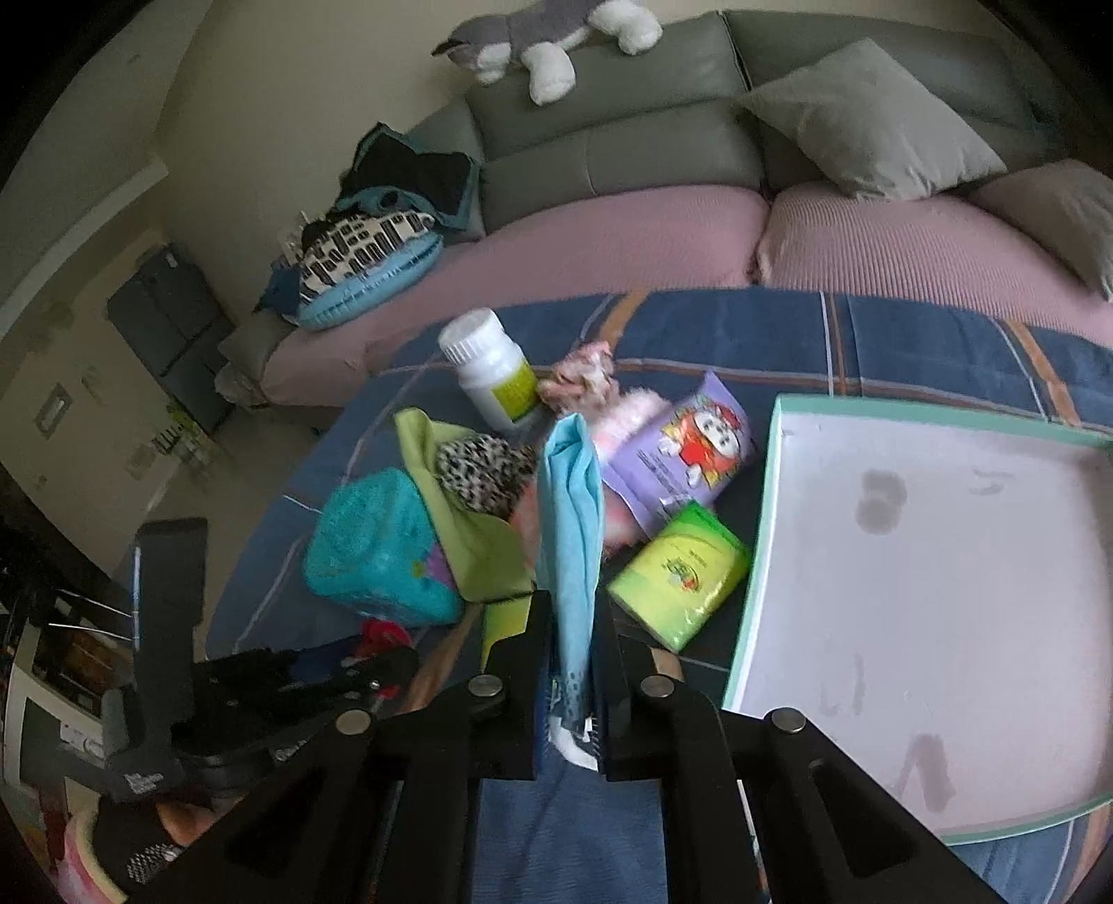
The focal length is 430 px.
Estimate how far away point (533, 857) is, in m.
0.15
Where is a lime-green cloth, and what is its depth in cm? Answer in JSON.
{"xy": [485, 553], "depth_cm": 25.3}
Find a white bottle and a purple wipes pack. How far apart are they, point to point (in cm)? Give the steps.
White bottle: pixel (492, 368), depth ≈ 31.5 cm
Purple wipes pack: pixel (689, 450), depth ≈ 23.0 cm
Gap across the image ≈ 14.3 cm
Depth gap = 31.5 − 23.0 = 8.5 cm
Straight-line distance = √(gap across the image² + depth gap²) = √(14.3² + 8.5²) = 16.6 cm
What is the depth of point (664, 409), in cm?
24.3
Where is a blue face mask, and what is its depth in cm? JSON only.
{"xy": [570, 487], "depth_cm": 12.4}
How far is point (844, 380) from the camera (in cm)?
25.5
